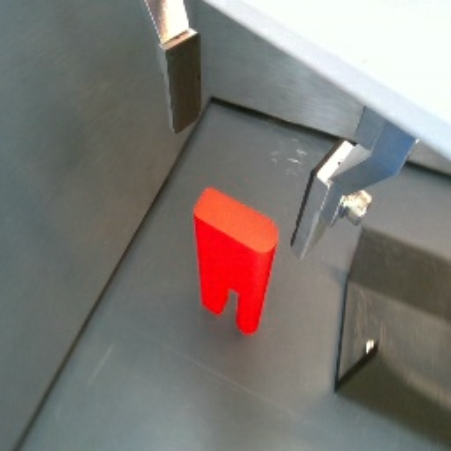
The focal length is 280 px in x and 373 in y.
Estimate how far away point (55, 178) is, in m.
0.23
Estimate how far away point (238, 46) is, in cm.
36.4
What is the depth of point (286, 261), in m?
0.27
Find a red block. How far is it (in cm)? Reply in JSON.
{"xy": [236, 245], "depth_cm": 16.7}
